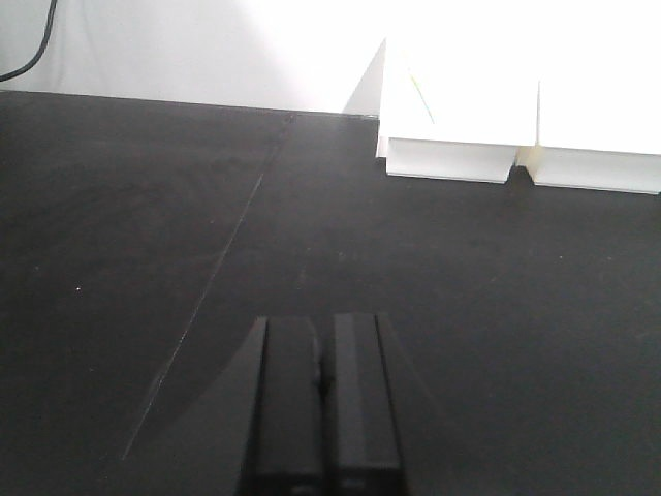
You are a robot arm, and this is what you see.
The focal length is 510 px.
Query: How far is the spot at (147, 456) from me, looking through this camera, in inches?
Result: It's 2.7 in away.
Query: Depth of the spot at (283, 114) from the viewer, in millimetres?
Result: The depth is 739 mm.
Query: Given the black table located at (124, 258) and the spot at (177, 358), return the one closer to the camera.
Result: Pretty sure it's the spot at (177, 358).
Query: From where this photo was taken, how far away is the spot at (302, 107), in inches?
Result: Looks like 29.9 in.
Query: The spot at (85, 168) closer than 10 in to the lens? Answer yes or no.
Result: No
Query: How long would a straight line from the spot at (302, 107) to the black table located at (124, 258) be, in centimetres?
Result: Estimated: 41.9 cm.
